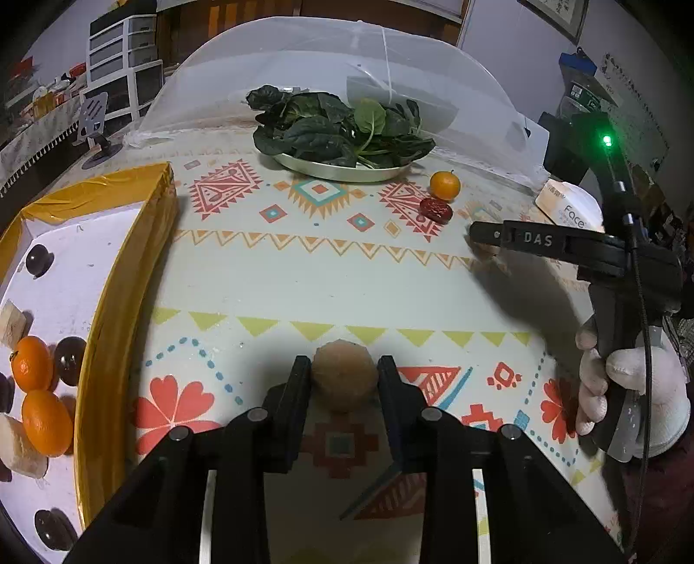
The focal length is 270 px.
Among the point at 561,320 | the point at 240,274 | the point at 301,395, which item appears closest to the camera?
the point at 301,395

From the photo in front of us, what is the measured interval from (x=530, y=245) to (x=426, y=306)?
7.8 cm

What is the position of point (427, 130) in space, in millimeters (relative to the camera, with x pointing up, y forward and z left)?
(234, 317, -119)

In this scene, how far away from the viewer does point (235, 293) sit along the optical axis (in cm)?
15.1

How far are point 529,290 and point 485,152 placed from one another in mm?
262

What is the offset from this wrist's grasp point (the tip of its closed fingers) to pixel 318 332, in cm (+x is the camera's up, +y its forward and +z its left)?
(1.4, 1.5, 1.4)

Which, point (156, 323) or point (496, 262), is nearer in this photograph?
point (156, 323)

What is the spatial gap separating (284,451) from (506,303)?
7.60 inches

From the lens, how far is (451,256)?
20.6 centimetres

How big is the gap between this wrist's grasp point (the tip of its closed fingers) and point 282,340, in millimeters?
36

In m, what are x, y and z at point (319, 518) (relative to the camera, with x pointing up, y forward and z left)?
(-0.099, 0.087, 0.011)

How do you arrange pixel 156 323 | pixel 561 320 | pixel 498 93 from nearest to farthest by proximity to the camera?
pixel 156 323 < pixel 561 320 < pixel 498 93

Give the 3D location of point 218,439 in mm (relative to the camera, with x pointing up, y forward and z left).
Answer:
(-45, 68, 40)

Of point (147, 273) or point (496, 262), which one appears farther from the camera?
point (496, 262)

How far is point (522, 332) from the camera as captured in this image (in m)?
0.170

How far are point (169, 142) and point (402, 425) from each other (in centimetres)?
42.2

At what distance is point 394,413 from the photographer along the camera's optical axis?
0.080m

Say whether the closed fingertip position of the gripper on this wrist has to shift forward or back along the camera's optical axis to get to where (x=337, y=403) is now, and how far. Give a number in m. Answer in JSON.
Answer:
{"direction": "back", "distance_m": 0.018}

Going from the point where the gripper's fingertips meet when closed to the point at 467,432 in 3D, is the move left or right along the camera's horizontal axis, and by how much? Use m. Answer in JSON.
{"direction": "right", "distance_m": 0.039}

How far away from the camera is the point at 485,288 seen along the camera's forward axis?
19.1cm

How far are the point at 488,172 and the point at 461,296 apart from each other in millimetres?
285

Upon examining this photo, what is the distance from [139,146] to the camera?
26.4 cm

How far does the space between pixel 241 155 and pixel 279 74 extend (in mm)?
240

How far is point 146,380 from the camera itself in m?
0.108

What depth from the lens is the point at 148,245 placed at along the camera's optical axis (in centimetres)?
13.2

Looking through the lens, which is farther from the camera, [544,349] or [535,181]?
[535,181]

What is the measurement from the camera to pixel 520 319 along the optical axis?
7.00 inches
